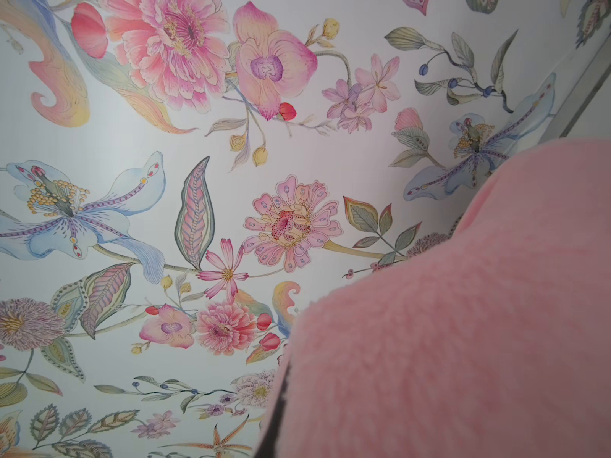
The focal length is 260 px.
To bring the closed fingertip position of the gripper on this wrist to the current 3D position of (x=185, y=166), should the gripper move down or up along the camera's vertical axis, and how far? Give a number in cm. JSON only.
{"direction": "up", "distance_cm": 12.2}

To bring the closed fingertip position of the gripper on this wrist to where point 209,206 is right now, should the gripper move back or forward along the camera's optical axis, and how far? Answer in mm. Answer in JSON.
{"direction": "forward", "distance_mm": 257}

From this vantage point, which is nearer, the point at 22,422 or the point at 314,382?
the point at 314,382

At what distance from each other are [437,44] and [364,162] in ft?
0.508

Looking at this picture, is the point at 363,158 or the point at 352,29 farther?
the point at 363,158

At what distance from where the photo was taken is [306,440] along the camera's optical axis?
60 mm

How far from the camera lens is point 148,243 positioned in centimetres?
36.4

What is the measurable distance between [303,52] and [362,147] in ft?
0.438

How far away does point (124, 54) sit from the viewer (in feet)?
0.860

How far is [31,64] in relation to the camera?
254 millimetres

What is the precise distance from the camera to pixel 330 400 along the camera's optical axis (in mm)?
69

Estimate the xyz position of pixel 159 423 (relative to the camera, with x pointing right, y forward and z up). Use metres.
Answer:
(-0.300, 0.545, -0.372)

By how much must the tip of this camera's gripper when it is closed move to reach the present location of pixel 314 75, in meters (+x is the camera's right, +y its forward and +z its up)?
(0.010, 0.203, 0.218)

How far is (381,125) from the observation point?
1.120ft

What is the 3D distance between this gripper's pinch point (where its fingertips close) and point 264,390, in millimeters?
541

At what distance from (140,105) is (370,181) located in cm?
30.3

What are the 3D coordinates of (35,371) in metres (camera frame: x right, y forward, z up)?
(-0.441, 0.431, -0.216)

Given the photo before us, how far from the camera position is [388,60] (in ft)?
0.999

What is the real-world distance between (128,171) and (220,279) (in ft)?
0.623

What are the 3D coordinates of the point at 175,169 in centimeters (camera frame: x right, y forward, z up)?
(-16.4, 32.4, 7.1)

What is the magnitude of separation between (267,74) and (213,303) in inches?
13.10

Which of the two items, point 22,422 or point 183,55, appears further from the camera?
point 22,422

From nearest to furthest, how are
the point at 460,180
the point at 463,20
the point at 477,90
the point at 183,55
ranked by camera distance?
1. the point at 183,55
2. the point at 463,20
3. the point at 477,90
4. the point at 460,180

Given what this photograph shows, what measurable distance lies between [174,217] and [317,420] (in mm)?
347

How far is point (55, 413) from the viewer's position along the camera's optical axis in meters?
0.480

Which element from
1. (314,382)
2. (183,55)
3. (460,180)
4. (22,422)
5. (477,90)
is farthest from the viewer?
(22,422)

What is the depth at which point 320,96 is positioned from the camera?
1.025ft
